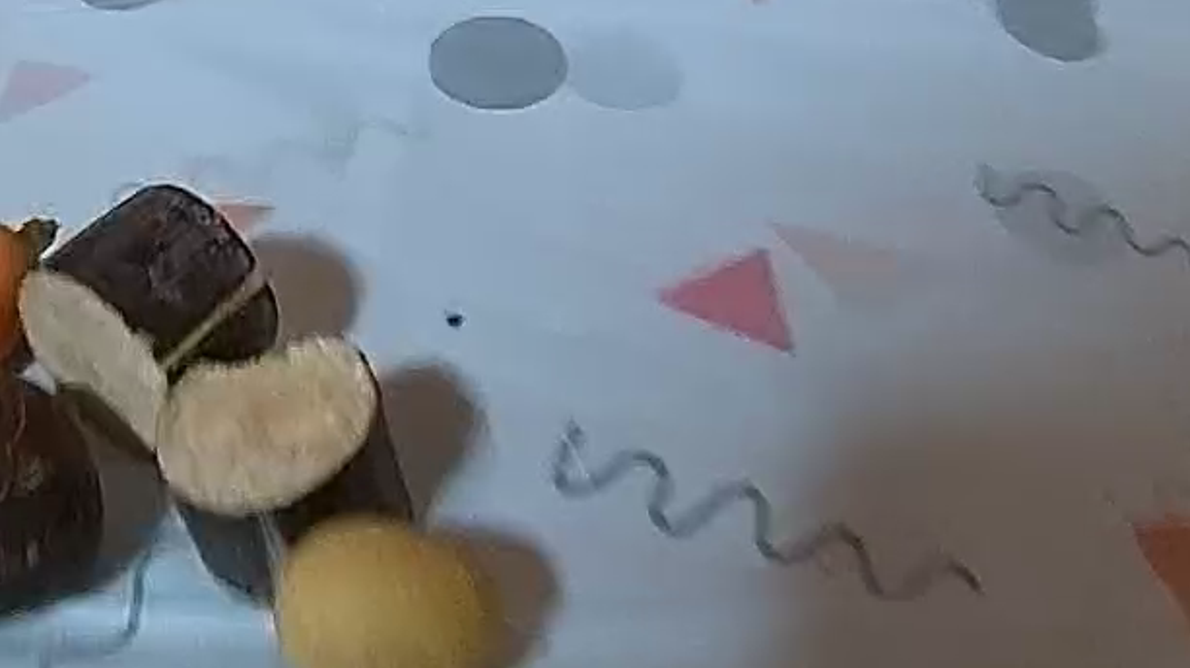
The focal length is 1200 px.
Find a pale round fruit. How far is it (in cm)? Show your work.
Pixel: (387, 606)
Edge pixels: (274, 613), (509, 613)
Apparent size = 509 − 274 = 235 px
True size ≈ 3.0 cm
Distance from the camera = focal length × true size ÷ apparent size = 1200 × 3.0 ÷ 235 = 15.3 cm
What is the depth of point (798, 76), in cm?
25.5
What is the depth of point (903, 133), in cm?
24.4
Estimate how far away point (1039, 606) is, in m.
0.168
